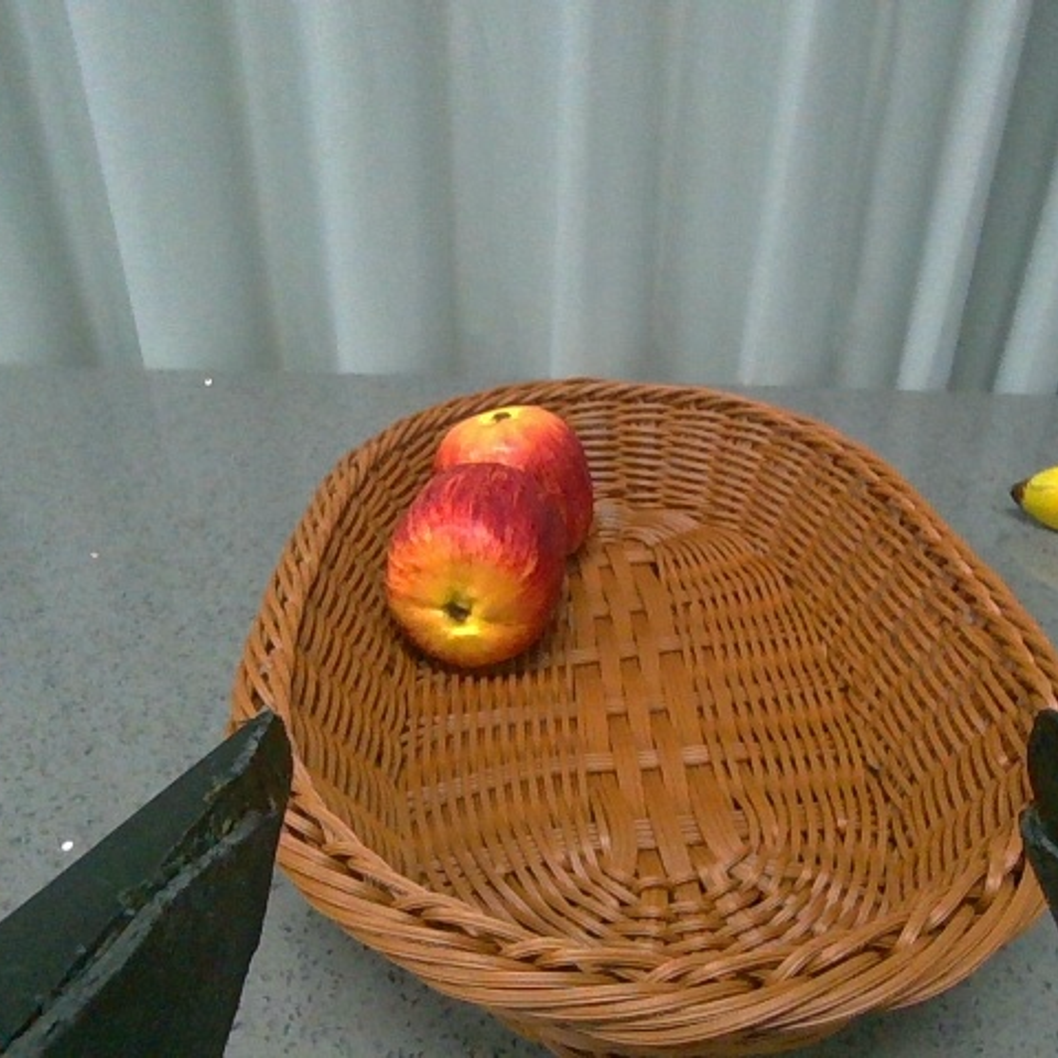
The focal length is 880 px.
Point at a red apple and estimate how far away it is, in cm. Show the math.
Location: (530, 439)
Edge pixels: (464, 421), (591, 501)
Apparent size = √((591 − 464)² + (501 − 421)²) = 150 px
Physical size ≈ 6.3 cm
Distance from the camera = focal length × physical size / apparent size = 880 × 6.3 / 150 = 37.0 cm
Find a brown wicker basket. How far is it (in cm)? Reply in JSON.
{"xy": [715, 825], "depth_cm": 26.8}
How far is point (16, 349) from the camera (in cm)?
67.2
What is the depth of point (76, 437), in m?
0.544
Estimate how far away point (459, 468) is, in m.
0.331
